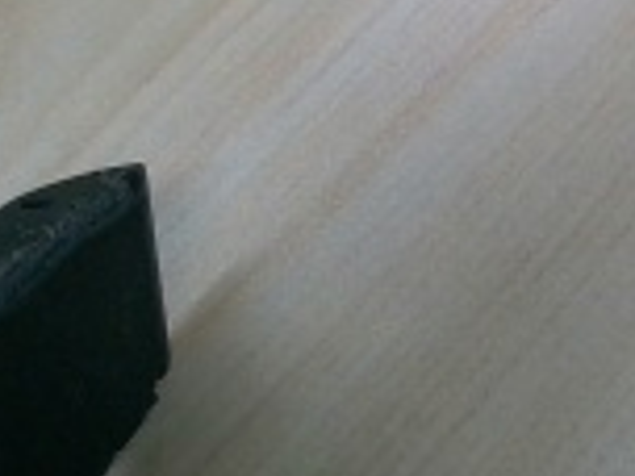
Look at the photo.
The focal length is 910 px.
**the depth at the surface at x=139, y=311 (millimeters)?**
It's roughly 86 millimeters from the lens.

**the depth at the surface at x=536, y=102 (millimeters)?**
It's roughly 106 millimeters from the lens.

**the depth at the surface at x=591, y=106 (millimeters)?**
It's roughly 104 millimeters from the lens.

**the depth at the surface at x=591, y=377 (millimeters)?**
It's roughly 93 millimeters from the lens.

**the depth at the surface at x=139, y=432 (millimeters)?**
It's roughly 101 millimeters from the lens.

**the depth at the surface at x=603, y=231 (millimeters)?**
It's roughly 98 millimeters from the lens.

